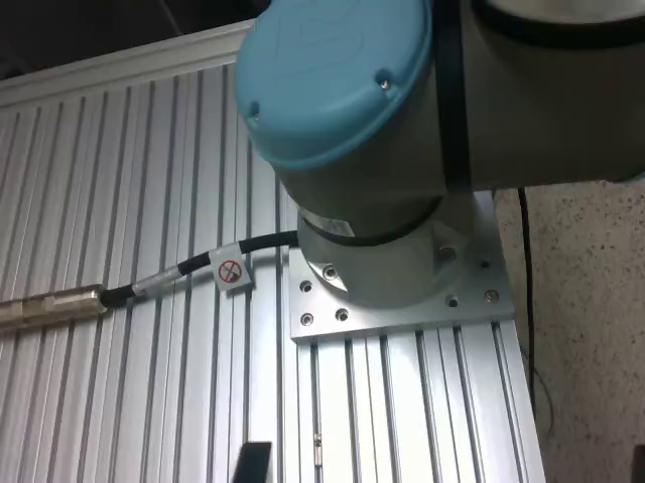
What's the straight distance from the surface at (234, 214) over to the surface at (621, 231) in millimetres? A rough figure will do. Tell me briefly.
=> Somewhere around 995 mm.
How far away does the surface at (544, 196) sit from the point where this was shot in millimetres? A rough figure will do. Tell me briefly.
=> 1370 mm, roughly.
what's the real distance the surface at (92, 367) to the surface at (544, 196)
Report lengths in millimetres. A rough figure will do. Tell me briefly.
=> They're about 1091 mm apart.
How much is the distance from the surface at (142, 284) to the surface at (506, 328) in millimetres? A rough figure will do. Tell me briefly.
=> That's roughly 318 mm.
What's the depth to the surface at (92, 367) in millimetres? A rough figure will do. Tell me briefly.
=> 563 mm from the camera.
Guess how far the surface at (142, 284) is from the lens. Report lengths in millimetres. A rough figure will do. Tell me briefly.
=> 561 mm or so.
